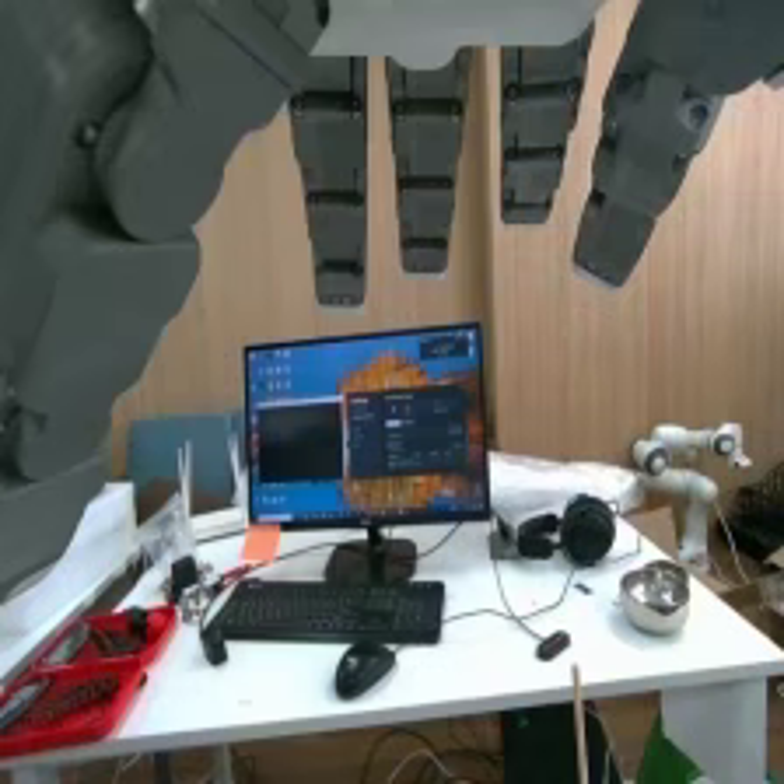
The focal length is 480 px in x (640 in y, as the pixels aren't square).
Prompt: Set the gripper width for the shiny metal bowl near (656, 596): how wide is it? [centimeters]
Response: Around 11.1 cm.

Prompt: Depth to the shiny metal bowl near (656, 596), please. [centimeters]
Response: Around 80.9 cm.

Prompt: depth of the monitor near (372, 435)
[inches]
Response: Around 42.3 in.

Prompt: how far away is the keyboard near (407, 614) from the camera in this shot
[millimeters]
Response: Around 889 mm.

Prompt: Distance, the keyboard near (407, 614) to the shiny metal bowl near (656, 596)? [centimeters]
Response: Around 43.1 cm.

